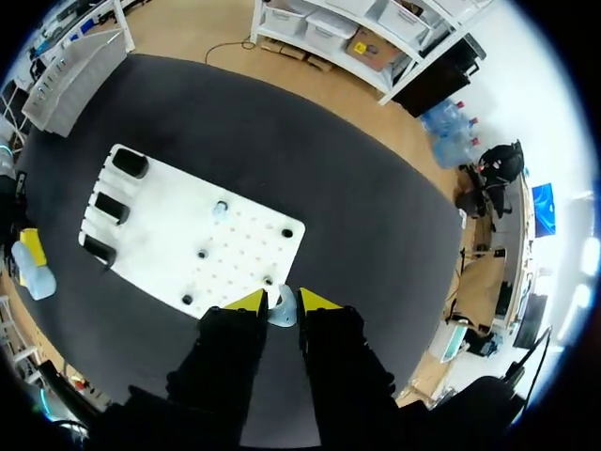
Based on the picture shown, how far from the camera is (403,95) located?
3.965 feet

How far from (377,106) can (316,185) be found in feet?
4.795

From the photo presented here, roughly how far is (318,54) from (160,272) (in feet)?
5.103

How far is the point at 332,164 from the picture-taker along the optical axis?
10.25 inches

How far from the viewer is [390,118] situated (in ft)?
4.161

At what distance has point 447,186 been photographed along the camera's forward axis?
4.418ft

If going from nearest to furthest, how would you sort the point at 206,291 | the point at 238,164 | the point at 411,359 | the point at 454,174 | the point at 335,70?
the point at 206,291, the point at 238,164, the point at 411,359, the point at 335,70, the point at 454,174

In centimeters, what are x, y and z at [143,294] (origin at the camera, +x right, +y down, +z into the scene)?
(-18.6, 9.6, 19.0)

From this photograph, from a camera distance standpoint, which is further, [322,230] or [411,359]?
[411,359]

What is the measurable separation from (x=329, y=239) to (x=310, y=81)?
1348 mm

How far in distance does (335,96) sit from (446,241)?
125.9 centimetres

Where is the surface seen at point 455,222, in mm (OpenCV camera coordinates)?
(365, 7, 321)

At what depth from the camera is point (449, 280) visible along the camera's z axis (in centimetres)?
30.5

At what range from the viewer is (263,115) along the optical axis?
0.811 ft

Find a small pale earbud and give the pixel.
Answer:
[280,311]

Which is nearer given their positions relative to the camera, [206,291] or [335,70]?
[206,291]

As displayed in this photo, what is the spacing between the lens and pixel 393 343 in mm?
262

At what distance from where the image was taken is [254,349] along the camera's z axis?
6.5 cm
